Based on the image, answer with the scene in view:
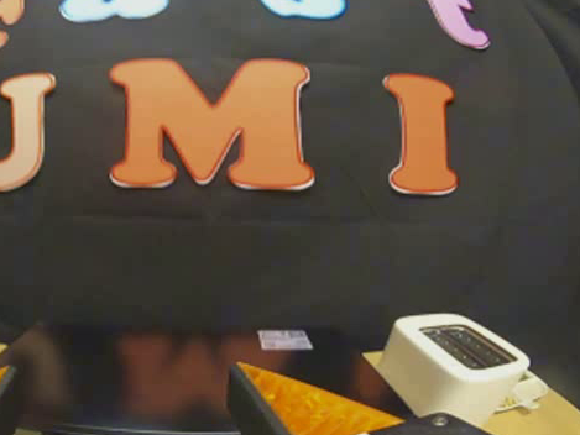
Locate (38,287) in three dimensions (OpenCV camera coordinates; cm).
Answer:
(-45.7, 15.3, 63.4)

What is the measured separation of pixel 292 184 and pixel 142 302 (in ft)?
1.16

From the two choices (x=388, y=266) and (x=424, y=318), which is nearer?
(x=424, y=318)

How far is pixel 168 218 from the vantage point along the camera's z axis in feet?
2.17

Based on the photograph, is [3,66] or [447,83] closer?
[3,66]

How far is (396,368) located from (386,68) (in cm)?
57.1

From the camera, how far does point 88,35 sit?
59.7 centimetres

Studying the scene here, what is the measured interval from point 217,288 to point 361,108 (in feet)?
1.47

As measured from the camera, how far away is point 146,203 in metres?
0.65

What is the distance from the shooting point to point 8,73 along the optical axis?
574 millimetres

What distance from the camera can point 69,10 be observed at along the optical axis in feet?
1.91

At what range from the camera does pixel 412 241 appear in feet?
2.47

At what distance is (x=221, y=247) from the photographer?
68.4 centimetres

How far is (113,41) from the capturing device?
60.7 cm

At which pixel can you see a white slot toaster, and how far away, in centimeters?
(453, 365), 39.5 centimeters

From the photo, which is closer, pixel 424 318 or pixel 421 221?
pixel 424 318

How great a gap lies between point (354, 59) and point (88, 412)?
0.72 m

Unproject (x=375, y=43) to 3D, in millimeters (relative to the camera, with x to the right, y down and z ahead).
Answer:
(195, -365, 703)
